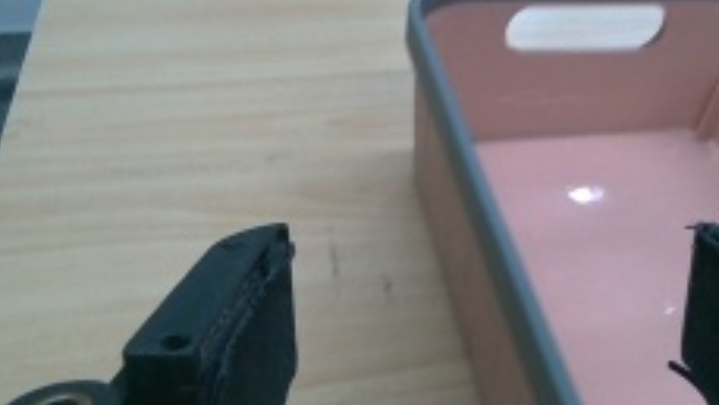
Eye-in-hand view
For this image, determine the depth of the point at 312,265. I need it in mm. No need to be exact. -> approx. 297 mm
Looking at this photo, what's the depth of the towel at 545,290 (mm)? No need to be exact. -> can't see any towel
